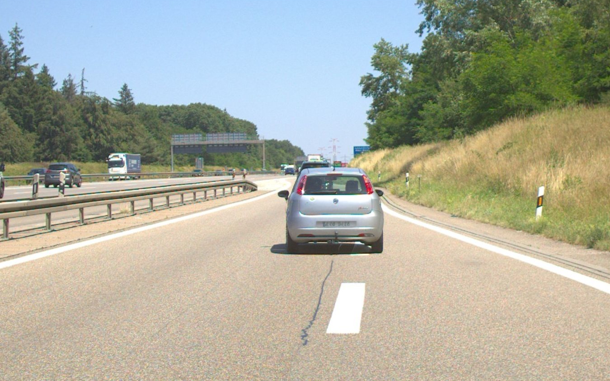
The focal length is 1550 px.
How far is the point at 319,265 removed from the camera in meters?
23.8

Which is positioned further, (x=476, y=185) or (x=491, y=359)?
(x=476, y=185)

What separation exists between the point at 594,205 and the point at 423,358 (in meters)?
21.9

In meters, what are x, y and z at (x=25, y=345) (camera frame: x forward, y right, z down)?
(13.17, -2.38, 1.31)

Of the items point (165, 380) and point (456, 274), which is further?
point (456, 274)

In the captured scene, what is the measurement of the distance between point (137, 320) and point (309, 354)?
3057 millimetres

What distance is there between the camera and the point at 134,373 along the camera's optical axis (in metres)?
11.5

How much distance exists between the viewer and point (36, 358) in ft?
40.3

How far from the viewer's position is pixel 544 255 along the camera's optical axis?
26364 mm

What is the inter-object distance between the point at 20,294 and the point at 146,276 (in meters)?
2.92

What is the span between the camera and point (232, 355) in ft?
41.2

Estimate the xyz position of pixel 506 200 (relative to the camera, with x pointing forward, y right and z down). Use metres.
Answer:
(47.57, 6.21, 0.31)

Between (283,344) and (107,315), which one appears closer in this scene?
(283,344)

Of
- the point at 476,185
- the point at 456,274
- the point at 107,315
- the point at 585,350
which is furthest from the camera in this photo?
the point at 476,185

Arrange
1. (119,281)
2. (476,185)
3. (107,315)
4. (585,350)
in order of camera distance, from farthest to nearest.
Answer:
(476,185)
(119,281)
(107,315)
(585,350)

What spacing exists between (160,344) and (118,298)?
14.9 feet

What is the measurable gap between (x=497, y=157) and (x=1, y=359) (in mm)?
48843

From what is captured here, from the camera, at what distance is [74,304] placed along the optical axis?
667 inches

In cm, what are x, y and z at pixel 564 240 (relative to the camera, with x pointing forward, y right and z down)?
(3042, 509, 99)

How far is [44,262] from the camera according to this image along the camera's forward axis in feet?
78.9

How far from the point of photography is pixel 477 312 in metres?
16.2

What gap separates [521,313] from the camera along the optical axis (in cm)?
1613

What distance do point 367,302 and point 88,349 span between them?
16.6 ft
